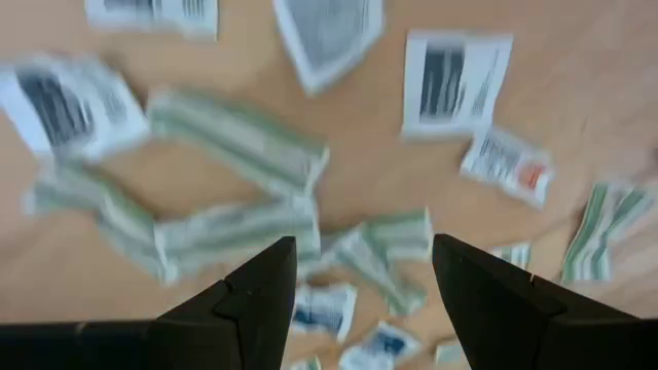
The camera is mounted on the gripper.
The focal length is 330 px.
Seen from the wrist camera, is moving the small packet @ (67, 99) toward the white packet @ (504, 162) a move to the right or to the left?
right
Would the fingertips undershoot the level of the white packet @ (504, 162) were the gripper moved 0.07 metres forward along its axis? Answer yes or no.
yes
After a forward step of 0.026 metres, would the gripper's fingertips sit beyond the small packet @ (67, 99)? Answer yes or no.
no
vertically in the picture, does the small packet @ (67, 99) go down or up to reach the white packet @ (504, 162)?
down
